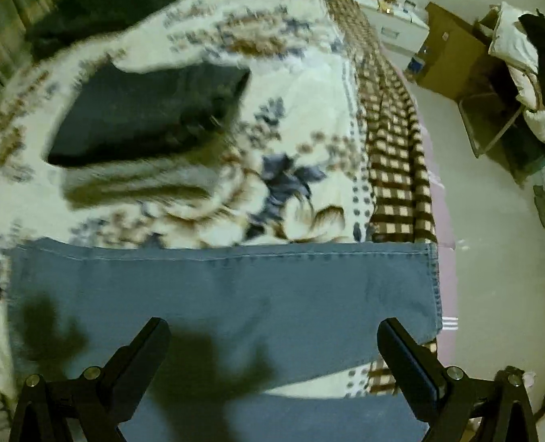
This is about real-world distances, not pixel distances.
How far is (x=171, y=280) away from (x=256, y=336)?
0.109m

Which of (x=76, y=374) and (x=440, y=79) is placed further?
(x=440, y=79)

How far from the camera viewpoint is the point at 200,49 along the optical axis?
15.01 inches

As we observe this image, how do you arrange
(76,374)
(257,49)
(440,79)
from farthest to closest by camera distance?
(440,79) > (257,49) > (76,374)

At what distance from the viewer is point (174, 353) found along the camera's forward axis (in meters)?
0.222

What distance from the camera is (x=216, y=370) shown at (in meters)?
0.219

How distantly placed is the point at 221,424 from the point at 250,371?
76 mm

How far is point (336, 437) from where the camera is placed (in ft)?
0.646

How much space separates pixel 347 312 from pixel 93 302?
299 mm

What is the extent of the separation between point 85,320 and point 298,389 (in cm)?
26.6

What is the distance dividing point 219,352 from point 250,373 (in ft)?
0.132

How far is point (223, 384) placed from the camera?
0.214m

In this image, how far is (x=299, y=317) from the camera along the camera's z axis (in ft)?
0.798

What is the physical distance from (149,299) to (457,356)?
1.084 m

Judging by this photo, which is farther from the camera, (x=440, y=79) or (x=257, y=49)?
(x=440, y=79)

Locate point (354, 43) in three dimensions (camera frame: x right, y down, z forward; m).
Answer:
(0.176, -0.397, 0.420)

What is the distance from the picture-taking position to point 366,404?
0.212 m

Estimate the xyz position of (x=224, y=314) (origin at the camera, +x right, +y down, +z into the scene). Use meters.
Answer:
(-0.050, 0.096, 0.240)

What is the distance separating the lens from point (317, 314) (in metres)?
0.245

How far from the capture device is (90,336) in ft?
0.705

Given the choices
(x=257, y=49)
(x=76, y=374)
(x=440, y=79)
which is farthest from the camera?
(x=440, y=79)

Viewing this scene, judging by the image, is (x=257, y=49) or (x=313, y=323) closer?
(x=313, y=323)

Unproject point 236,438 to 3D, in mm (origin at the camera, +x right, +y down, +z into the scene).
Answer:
(-41, 237, 192)
